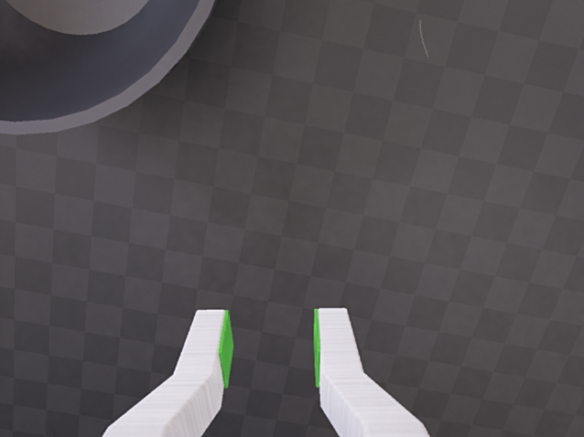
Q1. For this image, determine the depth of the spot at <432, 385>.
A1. 183 mm

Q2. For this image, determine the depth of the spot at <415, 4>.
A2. 139 mm

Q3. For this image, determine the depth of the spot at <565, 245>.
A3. 164 mm

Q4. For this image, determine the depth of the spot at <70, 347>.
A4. 177 mm

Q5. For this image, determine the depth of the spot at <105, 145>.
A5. 153 mm

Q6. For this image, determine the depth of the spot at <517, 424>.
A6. 189 mm

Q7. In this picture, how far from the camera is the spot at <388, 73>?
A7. 146 mm

